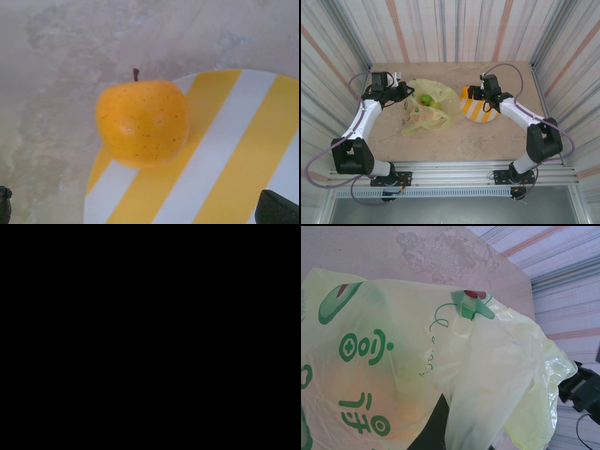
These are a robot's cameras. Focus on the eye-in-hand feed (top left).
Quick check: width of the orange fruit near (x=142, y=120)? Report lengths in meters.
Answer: Roughly 0.071 m
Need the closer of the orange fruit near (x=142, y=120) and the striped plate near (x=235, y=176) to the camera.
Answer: The orange fruit
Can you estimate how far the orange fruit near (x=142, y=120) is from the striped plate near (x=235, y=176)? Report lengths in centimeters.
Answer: Roughly 10.2 cm
